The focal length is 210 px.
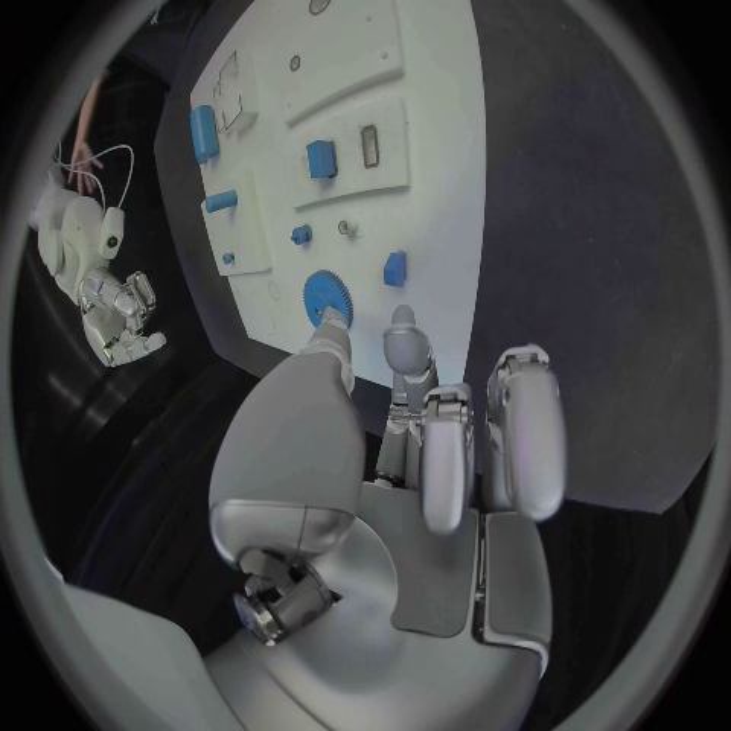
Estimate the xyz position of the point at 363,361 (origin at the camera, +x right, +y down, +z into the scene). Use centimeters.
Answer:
(-0.7, -0.4, 26.0)

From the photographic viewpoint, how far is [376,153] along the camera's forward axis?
124mm

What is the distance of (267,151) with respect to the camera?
160 mm

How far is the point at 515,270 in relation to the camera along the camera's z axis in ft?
0.43

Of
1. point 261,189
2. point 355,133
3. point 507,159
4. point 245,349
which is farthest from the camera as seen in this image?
point 245,349

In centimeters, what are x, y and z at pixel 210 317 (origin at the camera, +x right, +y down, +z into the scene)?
(-43.2, -10.5, 46.8)

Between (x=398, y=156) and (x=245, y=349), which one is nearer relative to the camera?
(x=398, y=156)

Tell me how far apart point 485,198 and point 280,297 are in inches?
10.27

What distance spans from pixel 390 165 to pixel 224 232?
0.887 feet

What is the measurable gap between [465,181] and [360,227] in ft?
0.31

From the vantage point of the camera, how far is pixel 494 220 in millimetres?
120

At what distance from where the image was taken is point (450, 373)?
209mm

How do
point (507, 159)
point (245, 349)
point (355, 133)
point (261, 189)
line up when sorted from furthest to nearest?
point (245, 349), point (261, 189), point (355, 133), point (507, 159)

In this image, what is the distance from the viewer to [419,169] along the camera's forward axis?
0.406 feet

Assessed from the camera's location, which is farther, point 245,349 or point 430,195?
point 245,349

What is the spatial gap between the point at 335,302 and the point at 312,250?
0.175 ft

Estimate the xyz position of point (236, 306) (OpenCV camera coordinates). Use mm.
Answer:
(-263, -93, 360)

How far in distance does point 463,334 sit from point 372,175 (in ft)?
0.44

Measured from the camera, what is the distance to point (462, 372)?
0.20 m

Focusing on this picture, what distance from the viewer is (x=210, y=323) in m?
0.49

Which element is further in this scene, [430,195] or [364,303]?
[364,303]

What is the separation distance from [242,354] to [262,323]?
0.18 metres

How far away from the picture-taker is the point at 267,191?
18.8 cm
